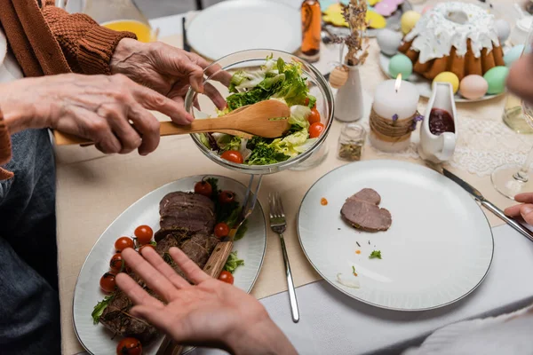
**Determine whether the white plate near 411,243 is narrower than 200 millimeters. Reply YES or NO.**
NO

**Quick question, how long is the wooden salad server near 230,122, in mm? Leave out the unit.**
287

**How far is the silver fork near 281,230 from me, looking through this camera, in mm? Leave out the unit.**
783

